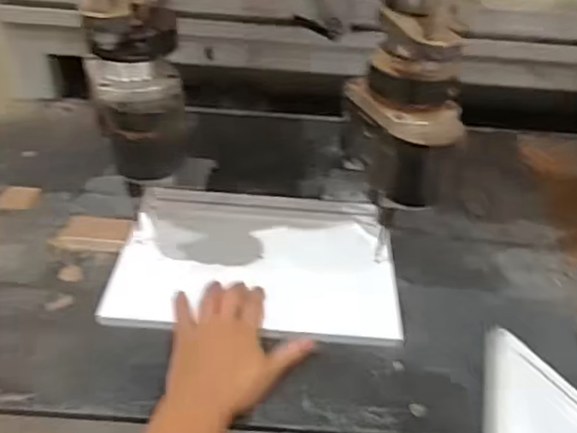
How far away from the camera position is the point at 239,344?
1.779ft

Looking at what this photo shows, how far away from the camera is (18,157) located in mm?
781

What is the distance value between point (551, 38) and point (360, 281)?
1.499 feet

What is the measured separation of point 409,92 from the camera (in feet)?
1.860

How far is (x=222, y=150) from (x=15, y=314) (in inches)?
14.98

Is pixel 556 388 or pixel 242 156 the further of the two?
pixel 242 156

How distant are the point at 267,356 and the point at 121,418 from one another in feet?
0.436

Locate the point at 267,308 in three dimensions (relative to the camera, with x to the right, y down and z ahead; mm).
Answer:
(-21, 92, 612)

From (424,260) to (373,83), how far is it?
0.216 meters

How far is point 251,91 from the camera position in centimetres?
105.3

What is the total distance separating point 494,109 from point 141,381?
3.339ft

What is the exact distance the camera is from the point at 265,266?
0.655 meters

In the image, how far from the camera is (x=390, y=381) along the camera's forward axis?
22.01 inches

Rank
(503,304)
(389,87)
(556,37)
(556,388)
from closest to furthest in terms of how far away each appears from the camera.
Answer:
(556,388)
(389,87)
(503,304)
(556,37)

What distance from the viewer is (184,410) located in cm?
47.4

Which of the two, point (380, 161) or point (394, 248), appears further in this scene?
point (394, 248)

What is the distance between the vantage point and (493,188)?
2.689ft

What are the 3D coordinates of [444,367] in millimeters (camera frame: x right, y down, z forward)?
(148, 144, 583)

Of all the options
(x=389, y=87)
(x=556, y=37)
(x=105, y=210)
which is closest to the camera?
(x=389, y=87)

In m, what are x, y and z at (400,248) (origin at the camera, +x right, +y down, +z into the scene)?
(0.125, 0.036, 0.686)

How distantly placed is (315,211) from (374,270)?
113 mm

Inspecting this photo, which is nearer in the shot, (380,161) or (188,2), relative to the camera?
(380,161)

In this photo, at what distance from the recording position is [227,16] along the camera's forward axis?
2.586 ft
